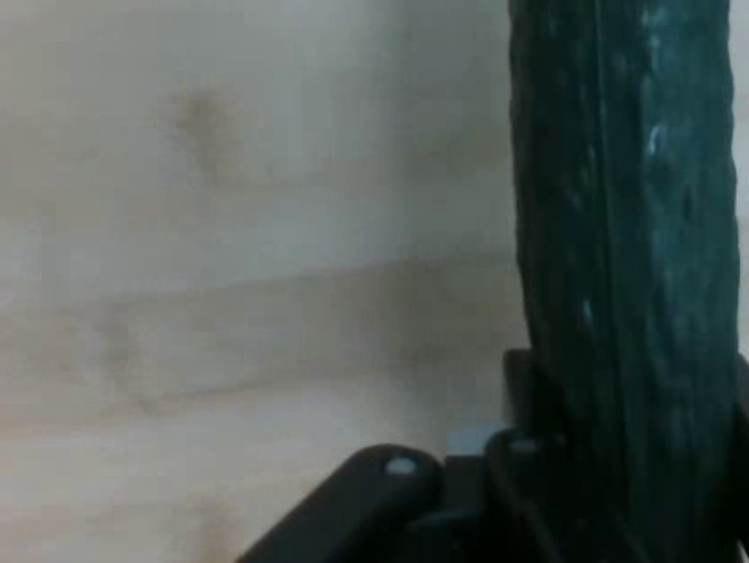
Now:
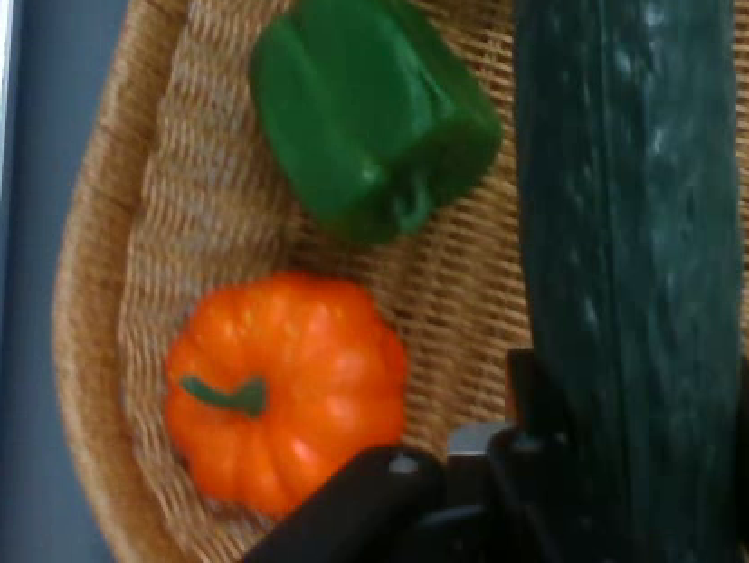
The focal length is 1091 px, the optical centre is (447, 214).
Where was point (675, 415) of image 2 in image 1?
moved
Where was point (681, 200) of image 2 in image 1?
moved
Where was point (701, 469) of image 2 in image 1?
moved
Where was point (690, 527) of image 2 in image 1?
moved
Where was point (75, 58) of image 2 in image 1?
out of view
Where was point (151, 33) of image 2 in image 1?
out of view
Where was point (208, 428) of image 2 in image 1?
out of view
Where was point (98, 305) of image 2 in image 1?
out of view
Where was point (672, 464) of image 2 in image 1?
moved
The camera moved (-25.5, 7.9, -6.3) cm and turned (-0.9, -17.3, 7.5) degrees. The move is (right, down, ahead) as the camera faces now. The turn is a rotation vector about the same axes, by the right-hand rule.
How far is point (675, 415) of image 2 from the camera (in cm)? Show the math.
Match in image 1: it moved, so can't triangulate
Estimated depth ≈ 14.6 cm
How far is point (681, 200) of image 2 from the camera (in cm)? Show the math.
Match in image 1: it moved, so can't triangulate
Estimated depth ≈ 14.5 cm
